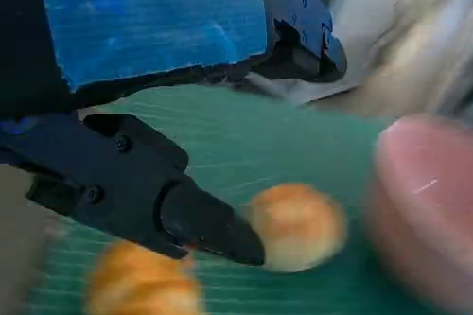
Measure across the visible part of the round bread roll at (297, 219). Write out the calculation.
True size: about 6.9 cm
Edges: (285, 184), (313, 266)
Size in pixels = sqrt((313 - 285)^2 + (266 - 184)^2) = 87 px
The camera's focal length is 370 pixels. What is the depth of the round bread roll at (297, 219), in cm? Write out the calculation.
Distance from the camera = focal length * true size / size in pixels = 370 * 6.9 / 87 = 29.3 cm
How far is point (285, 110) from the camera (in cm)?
51.1
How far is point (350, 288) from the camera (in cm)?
30.9
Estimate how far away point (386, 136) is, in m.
0.35
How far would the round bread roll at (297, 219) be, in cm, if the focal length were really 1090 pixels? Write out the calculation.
Distance from the camera = focal length * true size / size in pixels = 1090 * 6.9 / 87 = 86.4 cm
